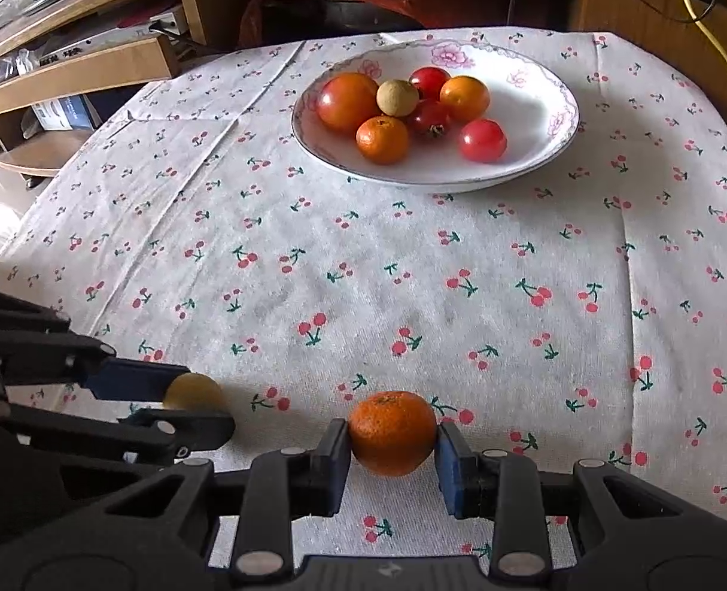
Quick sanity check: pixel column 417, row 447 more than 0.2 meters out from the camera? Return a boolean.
false
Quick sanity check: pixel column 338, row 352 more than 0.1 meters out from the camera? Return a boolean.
true
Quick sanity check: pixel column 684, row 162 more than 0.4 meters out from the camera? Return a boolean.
false
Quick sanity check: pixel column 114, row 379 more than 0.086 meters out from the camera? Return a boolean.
true
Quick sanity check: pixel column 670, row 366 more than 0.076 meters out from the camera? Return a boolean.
true
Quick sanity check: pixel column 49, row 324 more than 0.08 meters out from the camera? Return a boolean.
true
